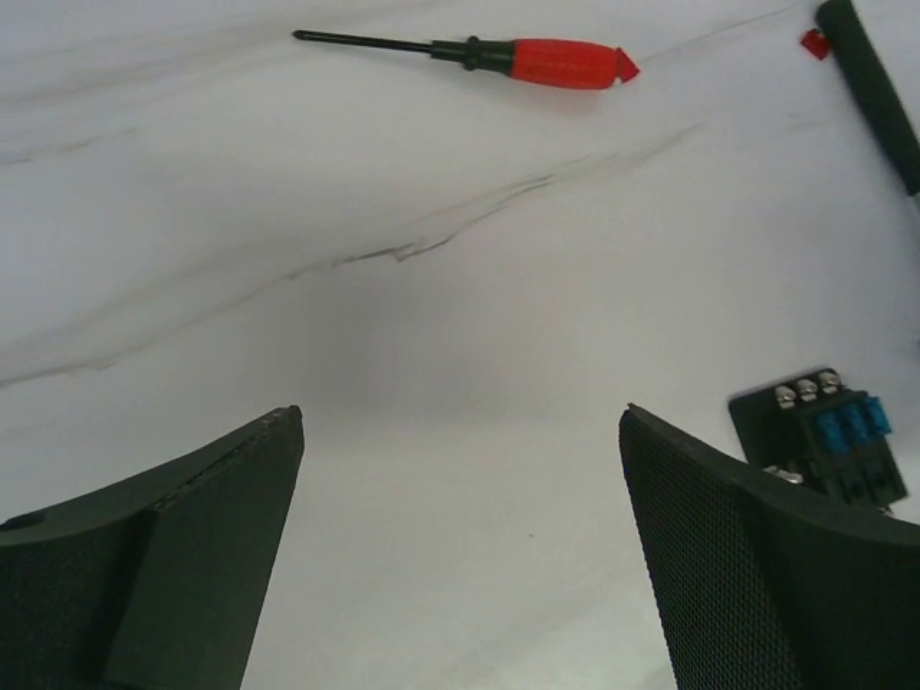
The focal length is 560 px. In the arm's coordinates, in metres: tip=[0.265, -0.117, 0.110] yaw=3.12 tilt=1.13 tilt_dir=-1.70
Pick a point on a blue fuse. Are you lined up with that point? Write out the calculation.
Blue fuse: at (828, 427)
Where the gripper would land if it went straight down: (390, 441)
Error right in the picture ≈ 0.204 m
Error up in the picture ≈ 0.007 m
Picture right, in the arm's axes = (cos(yaw), sin(yaw)) = (cos(3.12), sin(3.12)) = (-1.000, 0.022)
Picture up, in the arm's axes = (-sin(yaw), cos(yaw)) = (-0.022, -1.000)
Move = error right * picture right + error up * picture up = 0.204 * (-1.000, 0.022) + 0.007 * (-0.022, -1.000) = (-0.204, -0.003) m
New position = tip + move = (0.265, -0.117) + (-0.204, -0.003) = (0.061, -0.120) m
Distance to move = sqrt((-0.204)^2 + (-0.003)^2) = 0.204 m
Lined up (within 0.02 m)? 0.204 >= 0.02, so no
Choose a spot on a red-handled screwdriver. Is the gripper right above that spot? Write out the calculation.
Red-handled screwdriver: at (541, 61)
Where the gripper would land if it went straight down: (390, 441)
Error right in the picture ≈ 0.067 m
Error up in the picture ≈ 0.191 m
Picture right, in the arm's axes = (cos(yaw), sin(yaw)) = (cos(3.12), sin(3.12)) = (-1.000, 0.022)
Picture up, in the arm's axes = (-sin(yaw), cos(yaw)) = (-0.022, -1.000)
Move = error right * picture right + error up * picture up = 0.067 * (-1.000, 0.022) + 0.191 * (-0.022, -1.000) = (-0.071, -0.190) m
New position = tip + move = (0.265, -0.117) + (-0.071, -0.190) = (0.194, -0.307) m
Distance to move = sqrt((-0.071)^2 + (-0.190)^2) = 0.203 m
Lined up (within 0.02 m)? 0.203 >= 0.02, so no
